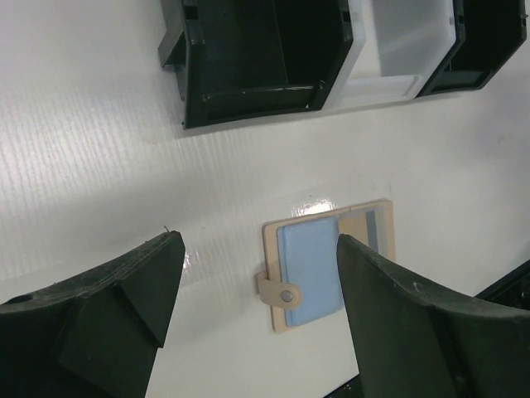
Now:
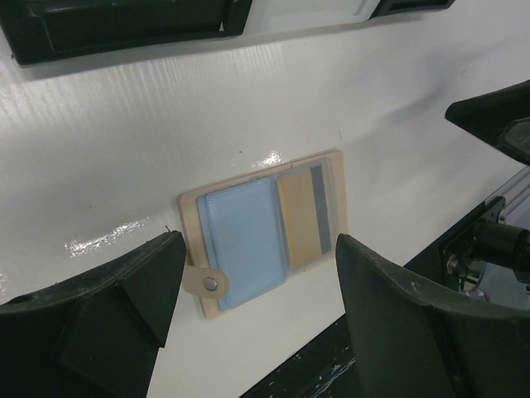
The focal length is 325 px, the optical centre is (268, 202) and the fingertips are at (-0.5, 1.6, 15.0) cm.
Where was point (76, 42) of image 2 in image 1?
[220, 115]
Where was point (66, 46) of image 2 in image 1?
[214, 117]
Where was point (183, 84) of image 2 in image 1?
[273, 143]
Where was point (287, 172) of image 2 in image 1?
[347, 215]
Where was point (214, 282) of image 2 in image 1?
[290, 295]
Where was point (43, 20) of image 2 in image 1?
[207, 102]
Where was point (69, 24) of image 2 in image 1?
[220, 104]
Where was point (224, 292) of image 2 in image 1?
[297, 304]
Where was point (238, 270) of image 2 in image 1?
[304, 291]
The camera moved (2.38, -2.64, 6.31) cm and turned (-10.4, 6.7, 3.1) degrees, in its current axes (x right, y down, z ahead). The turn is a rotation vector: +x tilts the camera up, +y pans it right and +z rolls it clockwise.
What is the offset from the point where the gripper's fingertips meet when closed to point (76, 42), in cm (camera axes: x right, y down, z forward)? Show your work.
Same point in image 1: (220, 115)
Lens distortion: small
Corrected for the turn = (220, 115) rotated by (10.4, -6.7, -3.1) degrees = (169, 49)
Shift in x = 169 - 76 = 93 px
Pixels from centre = 169 - 268 = -99 px
Depth = (focal length * move right - pixels from centre * move ahead) / shift = (325 * 2.38 - (-99) * 6.31) / 93 = (773.5 - (-624.69)) / 93 = 1398.19 / 93 = 15.0 cm
Right of the camera ~ -9.0 cm
Down from the camera ~ -7.5 cm
Offset = (right, down, depth) - fingertips = (-9.0, -7.5, 15.0) - (-0.5, 1.6, 15.0) = (-8.5, -9.1, 0.0) cm
Would closing now pinch that exact spot? no
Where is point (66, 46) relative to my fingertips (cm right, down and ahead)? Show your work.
Same point in image 1: (214, 117)
Lens distortion: small
Corrected for the turn = (214, 117) rotated by (10.4, -6.7, -3.1) degrees = (162, 51)
Shift in x = 162 - 66 = 96 px
Pixels from centre = 162 - 268 = -106 px
Depth = (focal length * move right - pixels from centre * move ahead) / shift = (325 * 2.38 - (-106) * 6.31) / 96 = (773.5 - (-668.86)) / 96 = 1442.36 / 96 = 15.0 cm
Right of the camera ~ -9.5 cm
Down from the camera ~ -7.3 cm
Offset = (right, down, depth) - fingertips = (-9.5, -7.3, 15.0) - (-0.5, 1.6, 15.0) = (-9.0, -8.9, 0.0) cm
Would closing now pinch that exact spot? no
